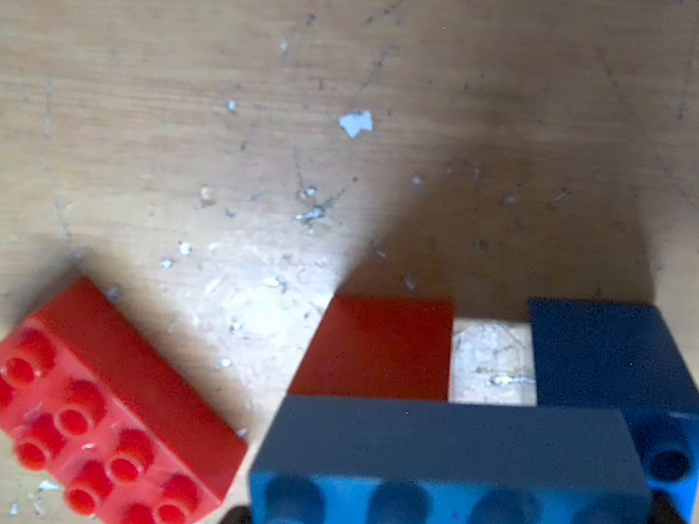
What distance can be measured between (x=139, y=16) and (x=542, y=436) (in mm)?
114

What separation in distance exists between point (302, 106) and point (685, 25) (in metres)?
0.084

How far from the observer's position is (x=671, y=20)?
0.342 feet

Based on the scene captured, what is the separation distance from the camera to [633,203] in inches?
4.74

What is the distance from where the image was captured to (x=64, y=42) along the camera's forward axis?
13.1 cm

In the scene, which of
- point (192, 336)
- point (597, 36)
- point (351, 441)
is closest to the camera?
point (351, 441)

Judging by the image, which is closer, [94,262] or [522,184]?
[522,184]

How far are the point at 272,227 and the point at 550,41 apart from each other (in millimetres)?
76

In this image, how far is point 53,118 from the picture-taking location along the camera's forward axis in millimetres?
139

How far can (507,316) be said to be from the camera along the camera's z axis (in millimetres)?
138

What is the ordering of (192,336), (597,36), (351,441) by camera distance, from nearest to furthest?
(351,441) → (597,36) → (192,336)

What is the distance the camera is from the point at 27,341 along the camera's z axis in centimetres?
14.2

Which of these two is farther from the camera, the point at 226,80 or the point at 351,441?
the point at 226,80

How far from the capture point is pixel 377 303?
5.48 inches

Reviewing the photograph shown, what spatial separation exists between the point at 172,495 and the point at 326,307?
0.058 meters

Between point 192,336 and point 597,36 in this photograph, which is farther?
point 192,336

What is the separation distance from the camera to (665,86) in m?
0.109

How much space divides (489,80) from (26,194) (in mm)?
116

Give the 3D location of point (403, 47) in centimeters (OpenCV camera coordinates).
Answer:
(1.2, -4.4, 11.7)

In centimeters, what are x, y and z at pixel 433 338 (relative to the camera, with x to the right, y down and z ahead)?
(2.0, 1.6, 12.5)

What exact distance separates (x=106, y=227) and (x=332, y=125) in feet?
0.208

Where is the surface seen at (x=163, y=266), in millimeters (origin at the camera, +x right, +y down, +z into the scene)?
(-46, 0, 150)

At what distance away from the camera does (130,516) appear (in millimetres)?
158
